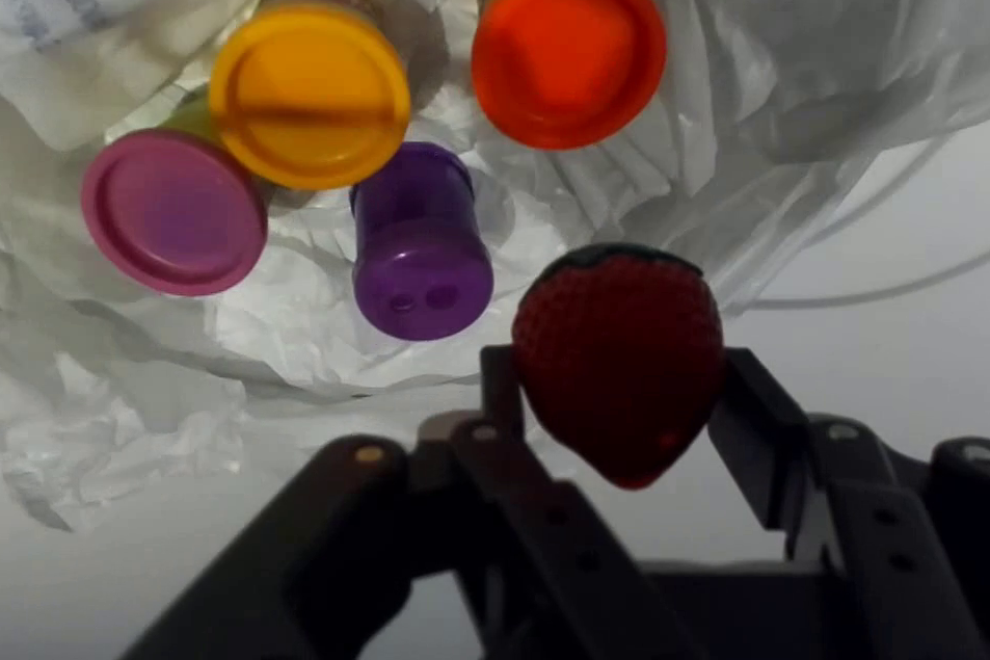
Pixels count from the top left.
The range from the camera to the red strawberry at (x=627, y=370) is 153 millimetres.
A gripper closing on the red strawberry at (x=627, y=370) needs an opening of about 45 millimetres.
